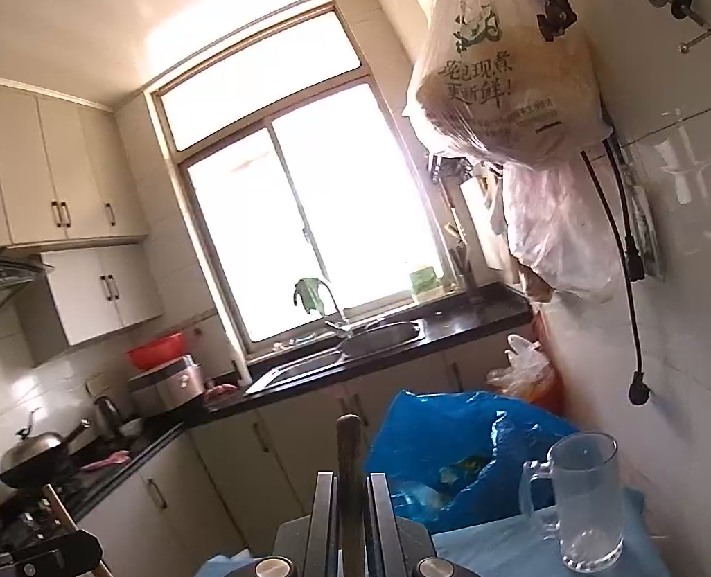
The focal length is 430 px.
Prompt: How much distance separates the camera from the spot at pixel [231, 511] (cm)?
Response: 164.3 centimeters

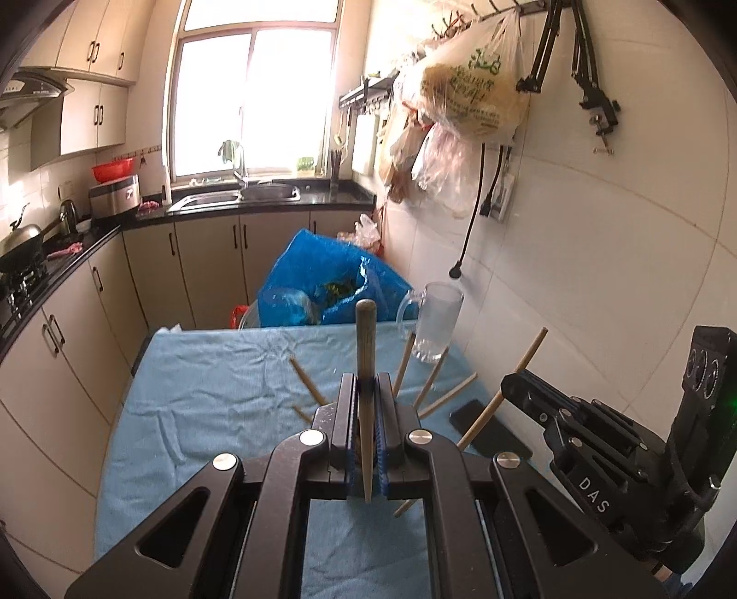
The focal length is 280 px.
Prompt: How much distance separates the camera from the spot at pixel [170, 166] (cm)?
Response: 146.2 centimeters

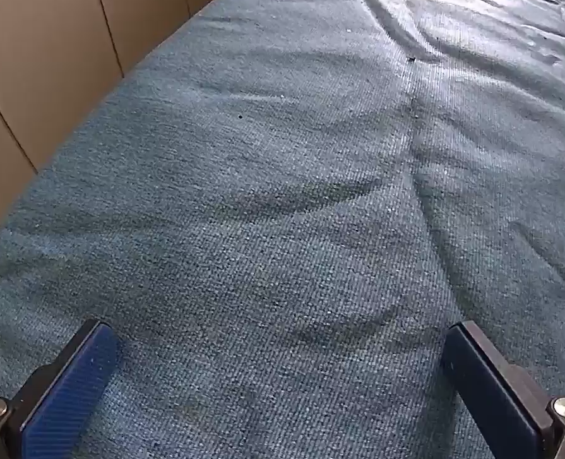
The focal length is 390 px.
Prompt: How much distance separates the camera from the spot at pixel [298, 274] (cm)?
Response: 12.5 centimeters

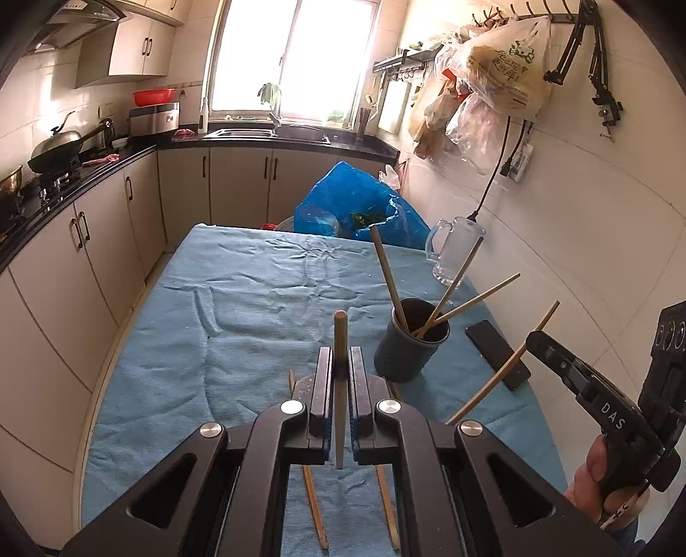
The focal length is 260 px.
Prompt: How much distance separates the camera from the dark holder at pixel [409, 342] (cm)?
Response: 31.0 centimeters

